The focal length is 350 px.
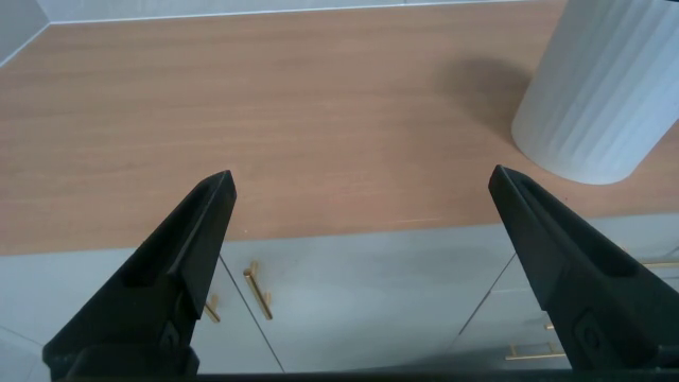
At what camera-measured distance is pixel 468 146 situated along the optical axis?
1.450 feet

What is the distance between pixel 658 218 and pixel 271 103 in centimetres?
49.5

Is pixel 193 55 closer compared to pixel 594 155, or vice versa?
pixel 594 155

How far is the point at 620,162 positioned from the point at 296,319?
0.464 m

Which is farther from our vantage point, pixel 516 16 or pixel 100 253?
pixel 516 16

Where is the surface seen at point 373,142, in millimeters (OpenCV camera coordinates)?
(45, -68, 446)

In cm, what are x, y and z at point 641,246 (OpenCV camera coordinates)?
(37.9, 6.4, 43.1)

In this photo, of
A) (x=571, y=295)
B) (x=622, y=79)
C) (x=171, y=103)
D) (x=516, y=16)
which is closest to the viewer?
(x=571, y=295)

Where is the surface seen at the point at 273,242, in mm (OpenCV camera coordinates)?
(-68, 48, 355)

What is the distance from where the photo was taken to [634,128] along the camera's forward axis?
0.341m

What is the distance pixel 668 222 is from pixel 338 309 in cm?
41.9

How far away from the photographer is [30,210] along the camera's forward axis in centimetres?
36.5

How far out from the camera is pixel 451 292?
1.587 feet

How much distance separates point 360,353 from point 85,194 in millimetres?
573

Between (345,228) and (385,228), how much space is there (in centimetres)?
4.2

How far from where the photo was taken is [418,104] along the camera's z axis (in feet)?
1.629

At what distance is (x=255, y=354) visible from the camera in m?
0.677

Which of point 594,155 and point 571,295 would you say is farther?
point 594,155

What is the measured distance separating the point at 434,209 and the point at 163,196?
299 mm

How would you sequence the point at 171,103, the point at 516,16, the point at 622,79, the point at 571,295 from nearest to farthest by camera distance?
the point at 571,295 → the point at 622,79 → the point at 171,103 → the point at 516,16

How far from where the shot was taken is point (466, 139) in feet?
1.482

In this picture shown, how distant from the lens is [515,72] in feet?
1.810

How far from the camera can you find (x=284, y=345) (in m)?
0.635
